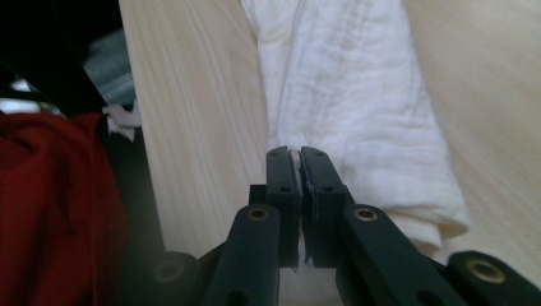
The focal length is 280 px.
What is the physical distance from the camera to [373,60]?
135mm

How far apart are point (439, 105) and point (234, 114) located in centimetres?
10.6

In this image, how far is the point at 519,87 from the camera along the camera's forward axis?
128 mm

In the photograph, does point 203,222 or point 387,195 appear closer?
point 387,195

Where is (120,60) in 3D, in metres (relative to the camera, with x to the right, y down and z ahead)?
(-0.695, -0.429, 1.283)

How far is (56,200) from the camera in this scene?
0.207 metres

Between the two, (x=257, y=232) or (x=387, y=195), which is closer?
(x=257, y=232)

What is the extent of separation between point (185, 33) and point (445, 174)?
0.667ft

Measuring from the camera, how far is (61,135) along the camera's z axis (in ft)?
0.829

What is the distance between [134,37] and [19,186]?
0.468 feet

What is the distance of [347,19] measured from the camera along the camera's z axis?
0.155 metres

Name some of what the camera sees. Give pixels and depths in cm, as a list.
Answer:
- cloth (356, 96): 12.4 cm

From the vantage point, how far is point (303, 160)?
0.309 feet

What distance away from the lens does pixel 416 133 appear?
0.100 m

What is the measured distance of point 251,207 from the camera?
7.1 cm

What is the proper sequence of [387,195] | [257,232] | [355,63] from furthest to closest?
[355,63] → [387,195] → [257,232]

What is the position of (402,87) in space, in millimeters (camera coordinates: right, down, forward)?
(56, -28, 117)

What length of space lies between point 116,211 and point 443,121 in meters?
0.232
